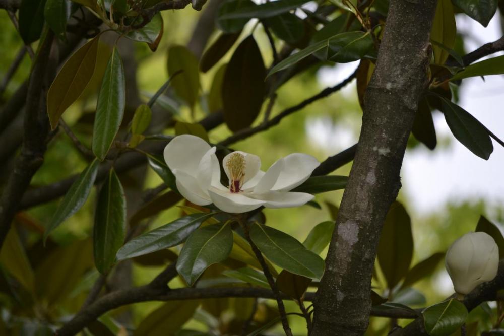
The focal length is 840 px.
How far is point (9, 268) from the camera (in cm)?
161.0
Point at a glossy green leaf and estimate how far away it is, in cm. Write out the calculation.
Location: (109, 107)
Edge pixels: (101, 160), (116, 48)
Apparent size = √((116 - 101)² + (160 - 48)²) = 113 px
Real size ≈ 14.6 cm
Distance = focal length × real size / apparent size = 840 × 14.6 / 113 = 108.5 cm
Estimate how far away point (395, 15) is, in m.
0.983
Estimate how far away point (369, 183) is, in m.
0.965
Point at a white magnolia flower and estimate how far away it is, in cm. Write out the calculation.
Location: (240, 177)
Edge pixels: (169, 166), (312, 196)
Apparent size = √((312 - 169)² + (196 - 166)²) = 146 px
Real size ≈ 18.4 cm
Distance = focal length × real size / apparent size = 840 × 18.4 / 146 = 105.9 cm
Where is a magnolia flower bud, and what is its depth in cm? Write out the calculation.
Location: (471, 261)
Edge pixels: (455, 291), (487, 234)
Apparent size = √((487 - 455)² + (291 - 234)²) = 65 px
Real size ≈ 8.1 cm
Distance = focal length × real size / apparent size = 840 × 8.1 / 65 = 104.7 cm
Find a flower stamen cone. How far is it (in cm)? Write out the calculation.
Location: (236, 171)
Edge pixels: (235, 192), (237, 152)
Apparent size = √((237 - 235)² + (192 - 152)²) = 40 px
Real size ≈ 5.2 cm
Distance = focal length × real size / apparent size = 840 × 5.2 / 40 = 109.2 cm
